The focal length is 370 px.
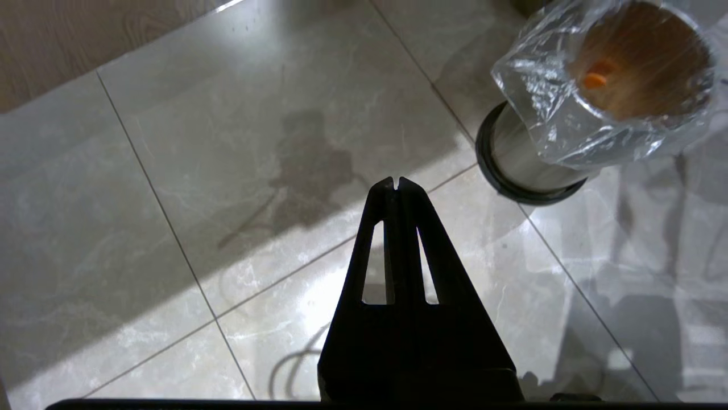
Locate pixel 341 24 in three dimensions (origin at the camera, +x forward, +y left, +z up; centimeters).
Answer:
(83.6, 5.3, 42.0)

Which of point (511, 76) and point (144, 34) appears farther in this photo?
point (144, 34)

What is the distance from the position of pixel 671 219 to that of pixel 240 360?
0.862 m

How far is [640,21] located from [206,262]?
0.790 metres

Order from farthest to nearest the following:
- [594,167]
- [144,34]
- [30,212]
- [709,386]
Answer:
[144,34]
[30,212]
[709,386]
[594,167]

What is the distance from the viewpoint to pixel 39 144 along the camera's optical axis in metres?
0.768

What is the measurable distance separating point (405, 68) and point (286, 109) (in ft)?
0.894

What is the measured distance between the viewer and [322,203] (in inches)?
28.86

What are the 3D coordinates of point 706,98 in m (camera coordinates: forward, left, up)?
(0.440, -0.408, 0.134)

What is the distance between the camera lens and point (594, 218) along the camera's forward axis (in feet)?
2.365

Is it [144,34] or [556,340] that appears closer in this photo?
[556,340]

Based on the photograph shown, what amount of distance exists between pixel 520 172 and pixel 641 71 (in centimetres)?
22.6

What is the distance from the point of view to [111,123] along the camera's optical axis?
0.776 metres

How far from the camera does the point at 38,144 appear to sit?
0.768m

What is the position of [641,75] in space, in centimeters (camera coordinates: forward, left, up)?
(54.9, -41.3, 20.2)

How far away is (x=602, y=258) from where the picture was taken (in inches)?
27.68

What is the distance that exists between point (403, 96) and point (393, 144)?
11.5cm

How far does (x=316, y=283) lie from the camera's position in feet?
2.277

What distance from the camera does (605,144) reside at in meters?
0.422

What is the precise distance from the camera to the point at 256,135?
76.9 cm

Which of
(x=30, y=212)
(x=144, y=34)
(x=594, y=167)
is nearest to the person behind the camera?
(x=594, y=167)

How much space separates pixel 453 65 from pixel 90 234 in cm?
82.3

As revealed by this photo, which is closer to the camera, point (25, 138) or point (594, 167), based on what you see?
point (594, 167)
